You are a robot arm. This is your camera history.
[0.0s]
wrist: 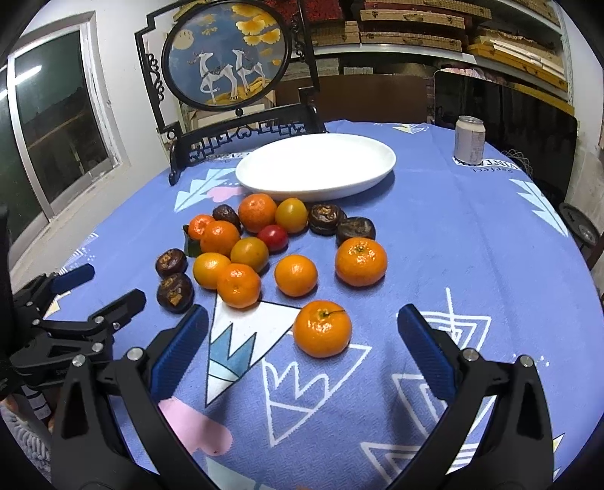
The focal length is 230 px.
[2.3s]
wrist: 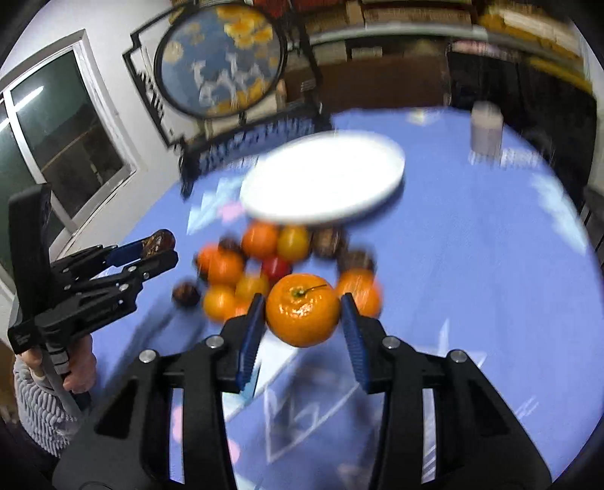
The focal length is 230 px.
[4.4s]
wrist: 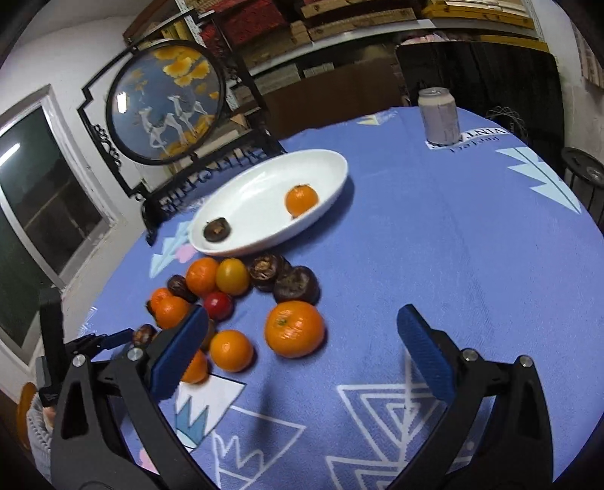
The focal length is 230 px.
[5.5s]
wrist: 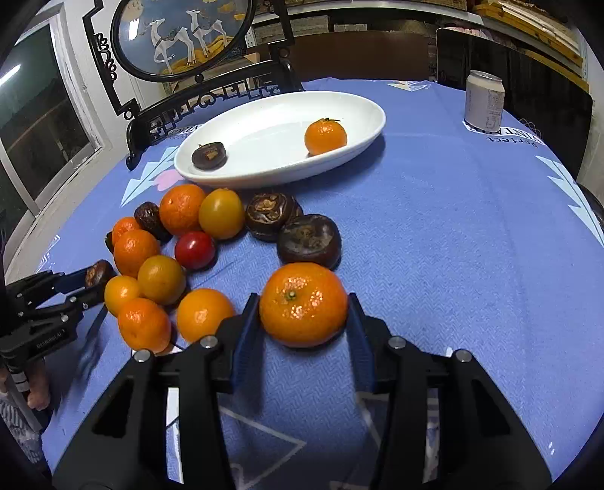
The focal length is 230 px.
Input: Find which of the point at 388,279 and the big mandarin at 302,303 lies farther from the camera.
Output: The point at 388,279
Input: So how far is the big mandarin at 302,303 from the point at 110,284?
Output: 149 millimetres
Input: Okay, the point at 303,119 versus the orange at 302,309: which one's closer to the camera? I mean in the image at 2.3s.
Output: The orange at 302,309
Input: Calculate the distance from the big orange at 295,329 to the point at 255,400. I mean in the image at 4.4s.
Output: 71 millimetres
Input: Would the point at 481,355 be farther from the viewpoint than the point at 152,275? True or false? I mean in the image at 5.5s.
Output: False
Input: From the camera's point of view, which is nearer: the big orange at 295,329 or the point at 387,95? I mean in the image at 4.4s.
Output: The big orange at 295,329
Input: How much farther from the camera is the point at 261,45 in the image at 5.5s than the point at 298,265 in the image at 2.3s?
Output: 590 millimetres
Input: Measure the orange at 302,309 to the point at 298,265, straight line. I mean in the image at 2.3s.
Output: 163 millimetres
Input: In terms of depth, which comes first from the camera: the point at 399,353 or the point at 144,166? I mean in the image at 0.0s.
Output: The point at 399,353
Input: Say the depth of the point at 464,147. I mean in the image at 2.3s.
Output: 346 millimetres
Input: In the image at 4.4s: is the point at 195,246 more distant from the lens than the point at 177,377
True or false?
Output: True
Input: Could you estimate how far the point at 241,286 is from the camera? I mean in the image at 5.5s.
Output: 150 millimetres
